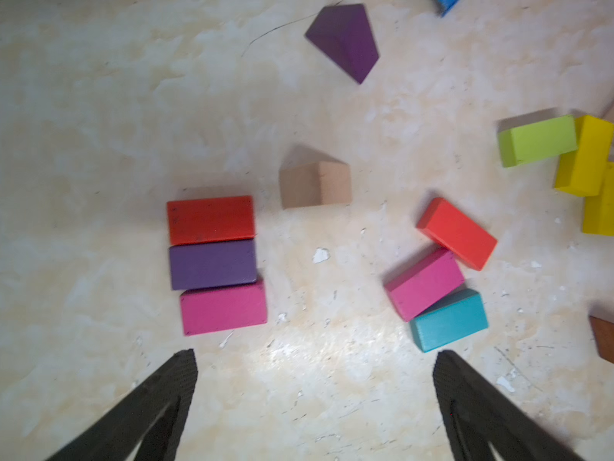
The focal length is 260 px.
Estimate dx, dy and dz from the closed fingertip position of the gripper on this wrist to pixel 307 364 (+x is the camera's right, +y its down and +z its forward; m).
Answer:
(-0.001, 0.056, 0.120)

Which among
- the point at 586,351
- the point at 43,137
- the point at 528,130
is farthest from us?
the point at 586,351

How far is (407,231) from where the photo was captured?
0.720 ft

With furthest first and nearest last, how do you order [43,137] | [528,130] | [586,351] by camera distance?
1. [586,351]
2. [528,130]
3. [43,137]

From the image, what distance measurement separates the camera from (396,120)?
0.212 m

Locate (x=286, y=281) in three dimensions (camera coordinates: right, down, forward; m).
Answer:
(-0.017, 0.038, 0.211)

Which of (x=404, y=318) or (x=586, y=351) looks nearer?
(x=404, y=318)

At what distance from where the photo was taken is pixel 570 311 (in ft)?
0.788

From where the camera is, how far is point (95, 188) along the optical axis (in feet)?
0.630

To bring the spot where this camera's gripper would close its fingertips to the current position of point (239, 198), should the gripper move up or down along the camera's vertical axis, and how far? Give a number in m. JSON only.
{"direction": "up", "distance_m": 0.070}

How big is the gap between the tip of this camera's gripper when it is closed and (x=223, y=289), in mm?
115

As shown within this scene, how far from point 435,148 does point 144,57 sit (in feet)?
0.786

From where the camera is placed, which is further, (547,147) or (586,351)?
(586,351)

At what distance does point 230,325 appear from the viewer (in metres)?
0.194

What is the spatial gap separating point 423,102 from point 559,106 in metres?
0.133

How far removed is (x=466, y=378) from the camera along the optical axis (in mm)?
79

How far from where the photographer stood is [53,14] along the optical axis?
7.15 inches

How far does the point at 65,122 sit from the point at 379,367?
30.2 centimetres

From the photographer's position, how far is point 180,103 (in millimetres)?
194

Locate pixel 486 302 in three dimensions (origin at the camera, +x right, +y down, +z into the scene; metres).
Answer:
(0.162, 0.061, 0.231)

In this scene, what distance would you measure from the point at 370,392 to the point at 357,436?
0.037 metres

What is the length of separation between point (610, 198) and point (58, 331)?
462mm

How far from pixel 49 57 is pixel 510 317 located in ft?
1.377

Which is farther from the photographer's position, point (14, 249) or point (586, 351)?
point (586, 351)

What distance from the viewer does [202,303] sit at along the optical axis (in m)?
0.191

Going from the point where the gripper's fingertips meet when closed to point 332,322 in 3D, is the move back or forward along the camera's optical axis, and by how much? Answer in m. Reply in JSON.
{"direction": "forward", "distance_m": 0.120}

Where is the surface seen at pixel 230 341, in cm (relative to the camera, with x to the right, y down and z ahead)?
(-6.1, 8.2, 21.0)
